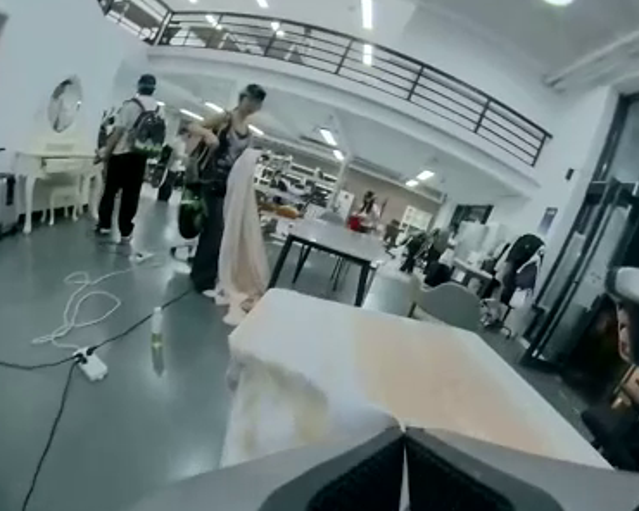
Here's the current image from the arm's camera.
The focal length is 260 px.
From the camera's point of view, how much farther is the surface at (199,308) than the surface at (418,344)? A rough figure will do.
1.3 m

